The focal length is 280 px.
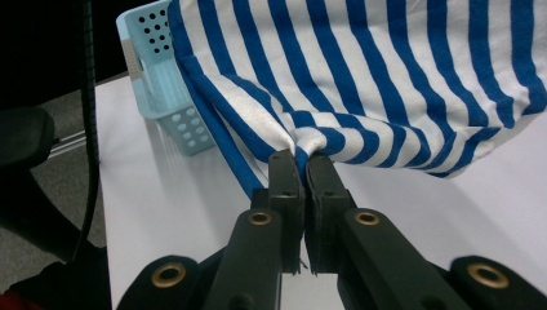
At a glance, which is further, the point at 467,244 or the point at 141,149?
the point at 141,149

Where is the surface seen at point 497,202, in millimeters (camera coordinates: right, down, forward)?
(212, 45, 263)

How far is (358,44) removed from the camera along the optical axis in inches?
6.28

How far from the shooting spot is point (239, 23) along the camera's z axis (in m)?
0.150

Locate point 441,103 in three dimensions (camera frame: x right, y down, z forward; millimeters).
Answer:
(94, -28, 156)

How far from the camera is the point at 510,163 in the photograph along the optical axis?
28.3 centimetres

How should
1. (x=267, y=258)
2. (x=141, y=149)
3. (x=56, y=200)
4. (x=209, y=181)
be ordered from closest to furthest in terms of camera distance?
(x=267, y=258) < (x=209, y=181) < (x=141, y=149) < (x=56, y=200)

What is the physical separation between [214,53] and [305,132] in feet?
0.236

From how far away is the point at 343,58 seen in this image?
0.159 meters

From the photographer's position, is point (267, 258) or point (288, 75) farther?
point (288, 75)

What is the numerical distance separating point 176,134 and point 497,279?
27.7 centimetres

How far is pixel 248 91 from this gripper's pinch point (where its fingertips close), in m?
0.052

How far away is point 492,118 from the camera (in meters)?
0.153

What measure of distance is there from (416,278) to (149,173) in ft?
1.054

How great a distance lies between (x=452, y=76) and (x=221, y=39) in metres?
0.133

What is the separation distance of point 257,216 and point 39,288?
437 millimetres

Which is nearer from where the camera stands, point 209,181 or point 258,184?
point 258,184

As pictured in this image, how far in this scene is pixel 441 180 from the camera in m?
0.280

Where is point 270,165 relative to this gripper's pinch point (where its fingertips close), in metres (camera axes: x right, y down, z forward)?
(-0.010, -0.003, -0.016)

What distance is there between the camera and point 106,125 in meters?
0.372

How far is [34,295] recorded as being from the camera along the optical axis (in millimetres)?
350

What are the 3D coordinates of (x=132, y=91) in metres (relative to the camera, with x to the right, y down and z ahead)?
(-0.204, -0.092, 0.404)

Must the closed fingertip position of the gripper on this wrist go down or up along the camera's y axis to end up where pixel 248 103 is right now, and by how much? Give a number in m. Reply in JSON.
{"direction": "up", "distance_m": 0.029}

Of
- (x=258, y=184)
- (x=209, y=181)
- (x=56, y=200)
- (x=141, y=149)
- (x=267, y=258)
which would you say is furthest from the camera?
(x=56, y=200)

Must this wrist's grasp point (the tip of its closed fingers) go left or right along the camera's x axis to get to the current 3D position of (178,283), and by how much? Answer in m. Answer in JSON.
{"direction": "left", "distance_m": 0.027}

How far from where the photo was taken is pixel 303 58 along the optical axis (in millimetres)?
158

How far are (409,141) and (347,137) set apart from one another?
0.123ft
